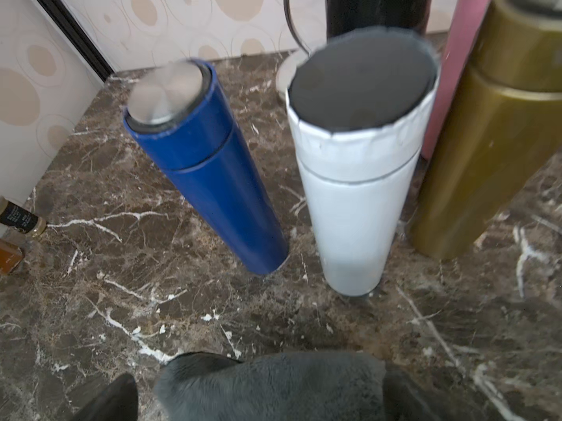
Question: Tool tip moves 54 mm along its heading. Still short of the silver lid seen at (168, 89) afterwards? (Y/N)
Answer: Y

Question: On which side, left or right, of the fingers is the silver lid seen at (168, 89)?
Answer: Left

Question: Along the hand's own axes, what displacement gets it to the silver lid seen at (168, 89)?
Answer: 55 mm left, 90 mm up, 110 mm forward

